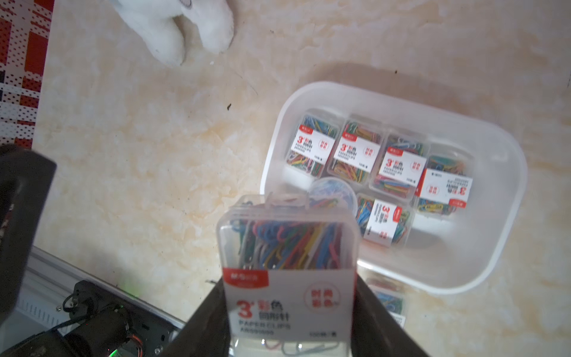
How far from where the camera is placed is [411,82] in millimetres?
258

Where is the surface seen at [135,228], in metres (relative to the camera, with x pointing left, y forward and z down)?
(0.261, 0.343, 0.084)

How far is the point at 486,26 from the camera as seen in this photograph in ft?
0.79

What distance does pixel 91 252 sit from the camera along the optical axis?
1.192 feet

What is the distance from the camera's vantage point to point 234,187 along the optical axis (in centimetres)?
30.7

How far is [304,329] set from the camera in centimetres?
7.8

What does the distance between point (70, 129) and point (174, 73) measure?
229 mm

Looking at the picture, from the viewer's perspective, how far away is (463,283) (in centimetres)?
20.0

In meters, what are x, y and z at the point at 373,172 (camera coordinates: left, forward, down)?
(-0.107, 0.246, -0.003)

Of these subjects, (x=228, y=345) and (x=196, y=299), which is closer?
(x=228, y=345)

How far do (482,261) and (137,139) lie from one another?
484 millimetres

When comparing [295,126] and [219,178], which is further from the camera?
[219,178]

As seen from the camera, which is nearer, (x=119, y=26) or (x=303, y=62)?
(x=303, y=62)

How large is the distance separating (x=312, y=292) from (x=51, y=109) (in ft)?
1.82

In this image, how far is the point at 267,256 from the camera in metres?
0.07

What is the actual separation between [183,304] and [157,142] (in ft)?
0.83

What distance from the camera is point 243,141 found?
0.30 m
